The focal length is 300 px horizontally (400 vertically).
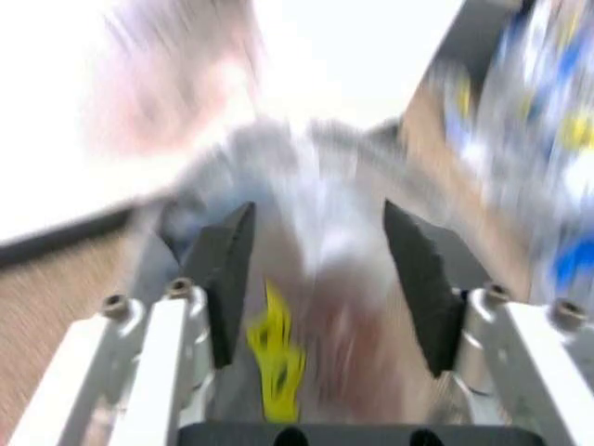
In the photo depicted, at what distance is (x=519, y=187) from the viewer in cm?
74.0

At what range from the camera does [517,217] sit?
2.427 ft

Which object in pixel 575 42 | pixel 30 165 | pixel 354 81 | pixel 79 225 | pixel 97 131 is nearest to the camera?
pixel 97 131

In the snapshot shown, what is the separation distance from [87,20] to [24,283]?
0.354 meters

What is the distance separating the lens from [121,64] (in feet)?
0.796

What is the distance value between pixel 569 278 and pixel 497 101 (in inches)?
15.96

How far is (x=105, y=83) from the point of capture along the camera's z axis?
241 millimetres

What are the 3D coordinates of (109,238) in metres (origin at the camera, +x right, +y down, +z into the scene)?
(-0.296, 0.019, 0.474)

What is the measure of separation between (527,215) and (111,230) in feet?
2.883

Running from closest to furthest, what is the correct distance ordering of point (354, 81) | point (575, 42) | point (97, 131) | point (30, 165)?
point (97, 131) < point (30, 165) < point (354, 81) < point (575, 42)

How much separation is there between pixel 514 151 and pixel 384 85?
0.445m

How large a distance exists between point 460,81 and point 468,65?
0.093m

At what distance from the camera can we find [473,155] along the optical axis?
0.827m

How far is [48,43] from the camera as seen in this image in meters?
0.203

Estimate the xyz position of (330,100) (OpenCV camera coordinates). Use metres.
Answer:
(0.064, -0.168, 0.553)

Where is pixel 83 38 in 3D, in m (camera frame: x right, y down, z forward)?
(-0.153, -0.099, 0.215)

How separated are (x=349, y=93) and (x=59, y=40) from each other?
0.456m

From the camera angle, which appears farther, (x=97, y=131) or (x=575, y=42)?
(x=575, y=42)

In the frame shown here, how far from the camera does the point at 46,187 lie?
1.207 ft

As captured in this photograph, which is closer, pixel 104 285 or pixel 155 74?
pixel 155 74

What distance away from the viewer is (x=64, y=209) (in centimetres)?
40.2

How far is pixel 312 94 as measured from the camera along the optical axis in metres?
0.510

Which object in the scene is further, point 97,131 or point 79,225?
point 79,225
